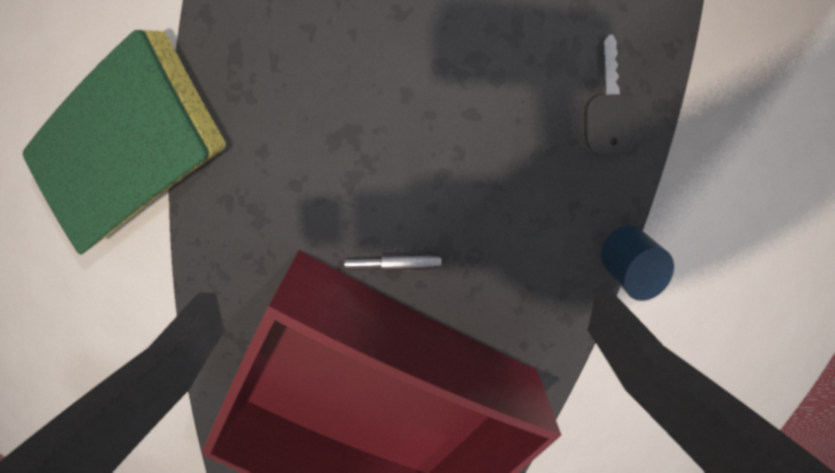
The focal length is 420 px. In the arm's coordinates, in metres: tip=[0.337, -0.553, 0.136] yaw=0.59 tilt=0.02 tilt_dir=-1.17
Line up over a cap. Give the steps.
Cap: pixel (637, 262)
Going straight down, the gripper lands at: (406, 204)
Offset right in the image ≈ 0.106 m
Offset up in the image ≈ -0.017 m
Image right, in the arm's axes = (cos(yaw), sin(yaw)) = (cos(0.59), sin(0.59)) = (0.831, 0.556)
Image up, in the arm's axes = (-sin(yaw), cos(yaw)) = (-0.556, 0.831)
Move = offset right * image right + offset up * image up = 0.106 * (0.831, 0.556) + (-0.017) * (-0.556, 0.831) = (0.098, 0.045) m
Goal = tip + move = (0.337, -0.553) + (0.098, 0.045) = (0.435, -0.508) m
Distance to move = sqrt(0.098^2 + 0.045^2) = 0.108 m
Lined up before the move (within 0.02 m)? 0.108 >= 0.02, so no
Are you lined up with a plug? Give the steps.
Plug: pixel (398, 262)
Going straight down, the gripper lands at: (406, 204)
Offset right in the image ≈ -0.003 m
Offset up in the image ≈ -0.026 m
Image right, in the arm's axes = (cos(yaw), sin(yaw)) = (cos(0.59), sin(0.59)) = (0.831, 0.556)
Image up, in the arm's axes = (-sin(yaw), cos(yaw)) = (-0.556, 0.831)
Move = offset right * image right + offset up * image up = -0.003 * (0.831, 0.556) + (-0.026) * (-0.556, 0.831) = (0.012, -0.023) m
Goal = tip + move = (0.337, -0.553) + (0.012, -0.023) = (0.349, -0.576) m
Distance to move = sqrt(0.012^2 + (-0.023)^2) = 0.026 m
Lined up (within 0.02 m)? 0.026 >= 0.02, so no
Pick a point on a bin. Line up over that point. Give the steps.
Bin: pixel (364, 406)
Going straight down, the gripper lands at: (406, 204)
Offset right in the image ≈ -0.024 m
Offset up in the image ≈ -0.124 m
Image right, in the arm's axes = (cos(yaw), sin(yaw)) = (cos(0.59), sin(0.59)) = (0.831, 0.556)
Image up, in the arm's axes = (-sin(yaw), cos(yaw)) = (-0.556, 0.831)
Move = offset right * image right + offset up * image up = -0.024 * (0.831, 0.556) + (-0.124) * (-0.556, 0.831) = (0.049, -0.116) m
Goal = tip + move = (0.337, -0.553) + (0.049, -0.116) = (0.386, -0.669) m
Distance to move = sqrt(0.049^2 + (-0.116)^2) = 0.126 m
Lined up before the move (within 0.02 m)? 0.126 >= 0.02, so no
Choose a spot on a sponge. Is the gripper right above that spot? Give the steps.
Sponge: pixel (121, 139)
Going straight down, the gripper lands at: (406, 204)
Offset right in the image ≈ -0.126 m
Offset up in the image ≈ 0.041 m
Image right, in the arm's axes = (cos(yaw), sin(yaw)) = (cos(0.59), sin(0.59)) = (0.831, 0.556)
Image up, in the arm's axes = (-sin(yaw), cos(yaw)) = (-0.556, 0.831)
Move = offset right * image right + offset up * image up = -0.126 * (0.831, 0.556) + 0.041 * (-0.556, 0.831) = (-0.128, -0.036) m
Goal = tip + move = (0.337, -0.553) + (-0.128, -0.036) = (0.209, -0.589) m
Distance to move = sqrt((-0.128)^2 + (-0.036)^2) = 0.133 m
Lined up (within 0.02 m)? 0.133 >= 0.02, so no
